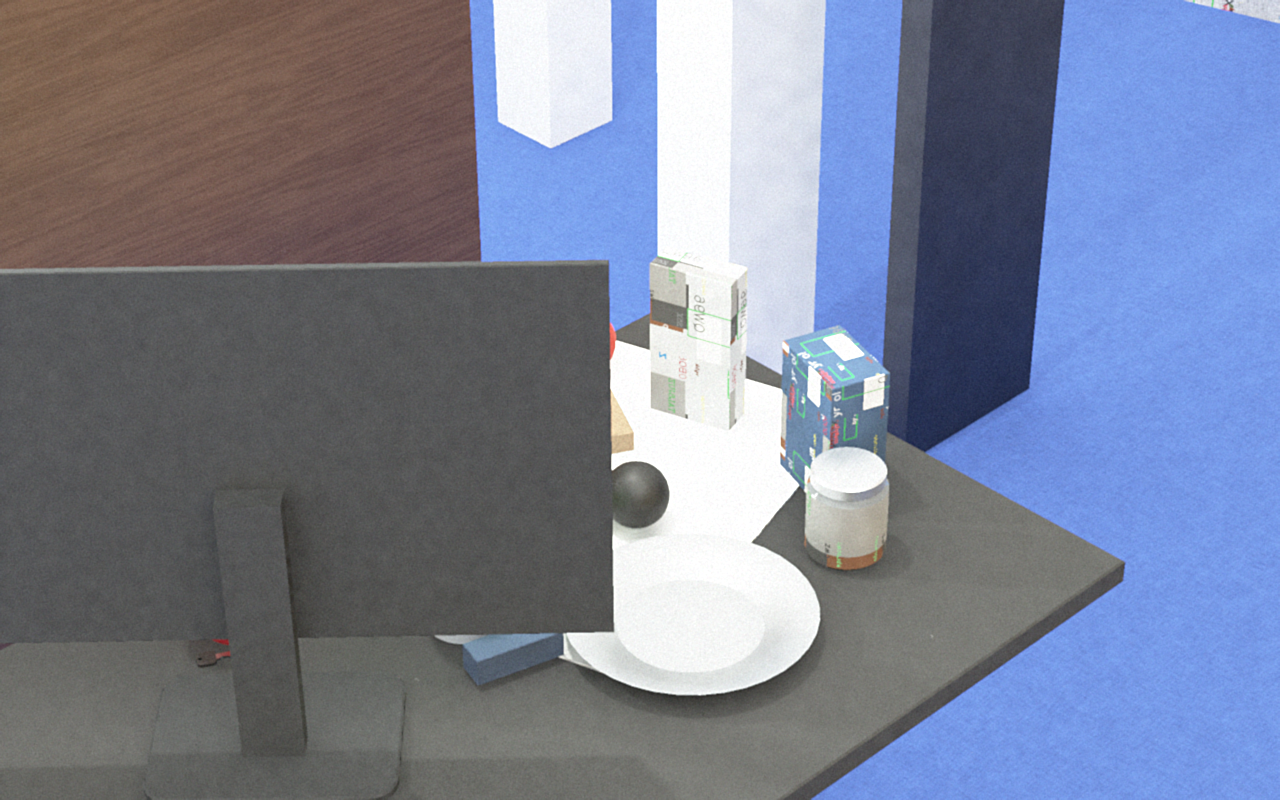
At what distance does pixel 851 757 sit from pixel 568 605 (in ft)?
0.965

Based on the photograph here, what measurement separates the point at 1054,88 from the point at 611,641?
168.7 centimetres

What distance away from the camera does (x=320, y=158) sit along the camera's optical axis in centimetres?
293.9

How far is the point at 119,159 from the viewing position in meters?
2.740

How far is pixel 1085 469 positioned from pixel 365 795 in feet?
6.388

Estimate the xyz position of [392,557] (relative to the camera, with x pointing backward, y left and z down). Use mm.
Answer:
(-2241, 208, 132)

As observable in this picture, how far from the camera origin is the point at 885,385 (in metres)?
2.572

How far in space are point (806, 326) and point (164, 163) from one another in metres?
1.427

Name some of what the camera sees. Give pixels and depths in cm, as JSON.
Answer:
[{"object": "plate", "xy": [702, 615], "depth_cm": 249.2}, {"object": "block", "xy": [509, 654], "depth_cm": 241.5}]

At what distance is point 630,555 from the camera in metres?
2.548

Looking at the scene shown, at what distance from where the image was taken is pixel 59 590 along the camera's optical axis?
2.253 metres

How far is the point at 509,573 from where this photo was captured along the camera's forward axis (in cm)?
225.3

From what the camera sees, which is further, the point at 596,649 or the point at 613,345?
the point at 613,345

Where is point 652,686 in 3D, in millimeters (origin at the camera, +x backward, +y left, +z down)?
(-2385, -11, 256)

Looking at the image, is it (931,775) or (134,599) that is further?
(931,775)

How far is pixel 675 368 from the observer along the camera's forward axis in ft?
8.982

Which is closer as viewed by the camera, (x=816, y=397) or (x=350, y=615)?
(x=350, y=615)

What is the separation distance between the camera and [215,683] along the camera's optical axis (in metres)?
2.409
